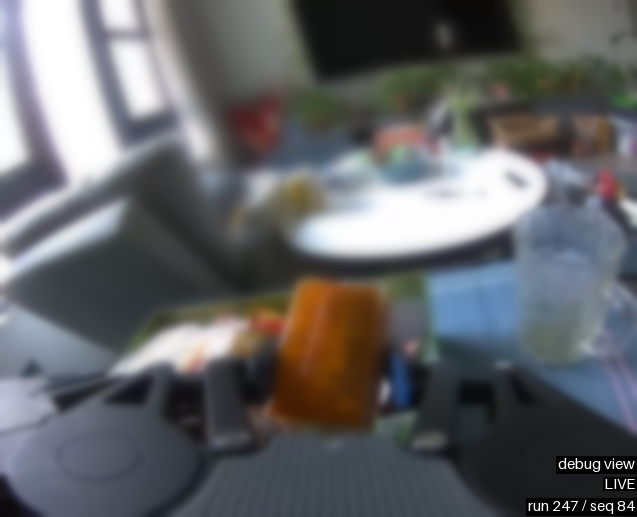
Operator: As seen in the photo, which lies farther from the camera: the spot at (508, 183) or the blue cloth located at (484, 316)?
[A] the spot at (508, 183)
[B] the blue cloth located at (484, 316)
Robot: A
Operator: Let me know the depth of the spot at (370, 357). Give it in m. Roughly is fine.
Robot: 0.1 meters
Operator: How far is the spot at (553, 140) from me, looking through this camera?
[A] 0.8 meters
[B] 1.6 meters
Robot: B
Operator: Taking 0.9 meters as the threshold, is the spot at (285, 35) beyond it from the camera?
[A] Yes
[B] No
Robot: A
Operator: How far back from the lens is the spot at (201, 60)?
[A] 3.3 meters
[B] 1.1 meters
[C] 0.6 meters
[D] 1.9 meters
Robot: D
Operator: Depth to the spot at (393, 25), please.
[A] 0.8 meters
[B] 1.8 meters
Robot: B
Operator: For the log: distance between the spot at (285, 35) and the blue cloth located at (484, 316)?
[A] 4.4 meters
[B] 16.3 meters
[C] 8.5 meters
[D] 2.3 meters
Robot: D
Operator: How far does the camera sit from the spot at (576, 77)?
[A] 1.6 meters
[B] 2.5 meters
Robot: A
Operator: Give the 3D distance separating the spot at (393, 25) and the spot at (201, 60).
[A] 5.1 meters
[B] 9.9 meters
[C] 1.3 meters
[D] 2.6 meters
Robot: C
